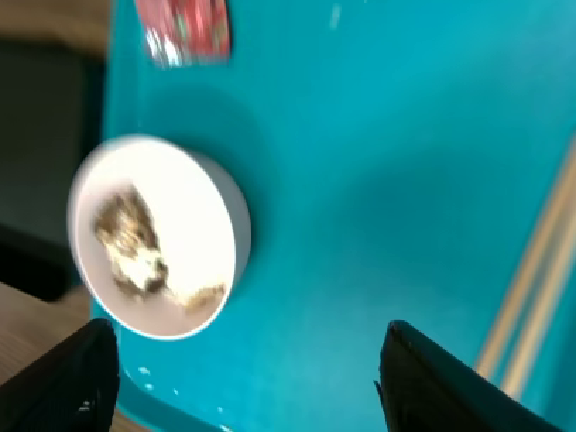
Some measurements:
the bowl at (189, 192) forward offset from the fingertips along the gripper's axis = 18.6 centimetres
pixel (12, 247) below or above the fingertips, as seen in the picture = above
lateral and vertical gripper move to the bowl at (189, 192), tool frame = left: 3.7 centimetres, down: 5.8 centimetres
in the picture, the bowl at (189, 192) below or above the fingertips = above
